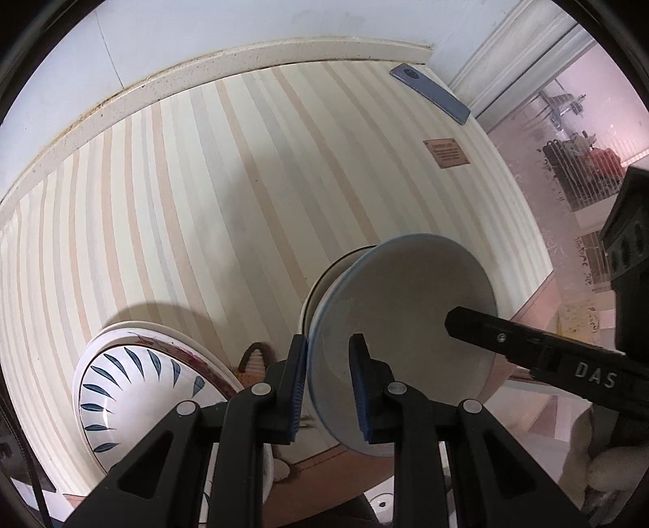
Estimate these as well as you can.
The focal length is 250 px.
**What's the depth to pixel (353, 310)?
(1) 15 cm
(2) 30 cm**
1

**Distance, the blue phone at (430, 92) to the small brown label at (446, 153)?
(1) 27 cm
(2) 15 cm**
2

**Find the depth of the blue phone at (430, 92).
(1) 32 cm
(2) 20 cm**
1

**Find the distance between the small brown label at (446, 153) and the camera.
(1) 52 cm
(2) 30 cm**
2

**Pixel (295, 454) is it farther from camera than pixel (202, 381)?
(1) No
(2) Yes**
2

